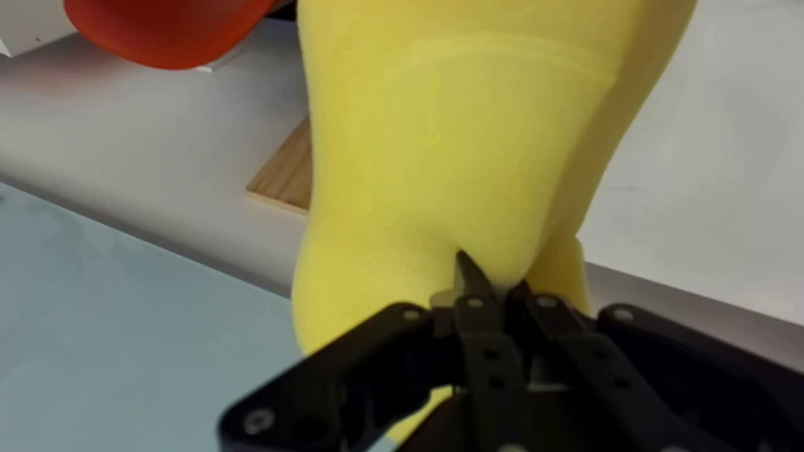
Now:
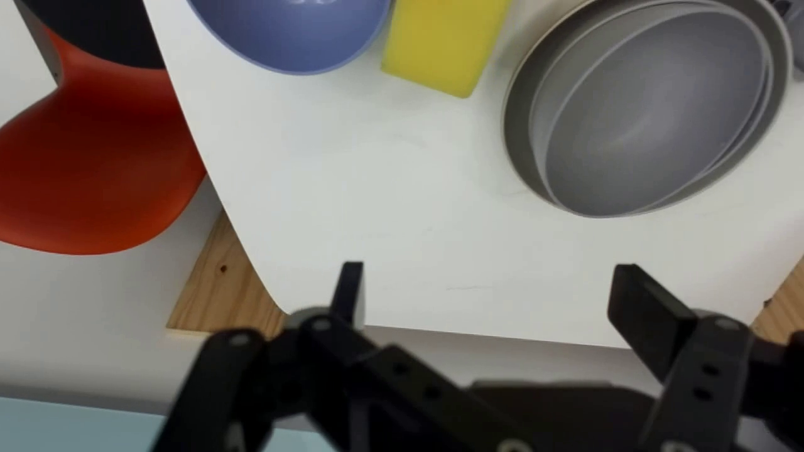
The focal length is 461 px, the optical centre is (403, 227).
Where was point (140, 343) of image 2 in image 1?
[218, 200]
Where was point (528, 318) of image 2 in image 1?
[702, 257]
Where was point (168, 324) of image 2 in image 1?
[248, 187]
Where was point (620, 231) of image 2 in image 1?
out of view
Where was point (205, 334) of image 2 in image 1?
[283, 208]
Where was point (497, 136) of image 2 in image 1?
out of view
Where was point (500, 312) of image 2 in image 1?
[659, 238]
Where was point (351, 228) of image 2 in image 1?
hidden
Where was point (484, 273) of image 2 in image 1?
[652, 164]
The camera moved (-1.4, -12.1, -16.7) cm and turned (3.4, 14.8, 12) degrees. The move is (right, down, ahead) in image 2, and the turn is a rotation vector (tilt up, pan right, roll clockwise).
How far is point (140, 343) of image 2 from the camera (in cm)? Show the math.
Match in image 1: (218, 200)
Lens distortion: small
With the camera's turn undone = (218, 200) rotated by (-3.4, -14.8, -12) degrees = (62, 284)
Parallax in x = 62 − 140 = -78 px
Pixels from centre = 62 − 403 = -341 px
Depth = (focal length × move right − pixels from centre × move ahead) / parallax = (461 × (-1.4) − (-341) × (-16.7)) / (-78) = (-645.4 − 5694.7) / (-78) = -6340.1 / (-78) = 81.3 cm
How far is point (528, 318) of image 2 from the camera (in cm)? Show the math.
Match in image 1: (702, 257)
Lens distortion: small
With the camera's turn undone = (702, 257) rotated by (-3.4, -14.8, -12) degrees = (558, 235)
Parallax in y = 235 − 318 = -83 px
Pixels from centre = 235 − 227 = 8 px
Depth = (focal length × move down − pixels from centre × move ahead) / parallax = (461 × (-12.1) − 8 × (-16.7)) / (-83) = (-5578.1 − (-133.6)) / (-83) = -5444.5 / (-83) = 65.6 cm
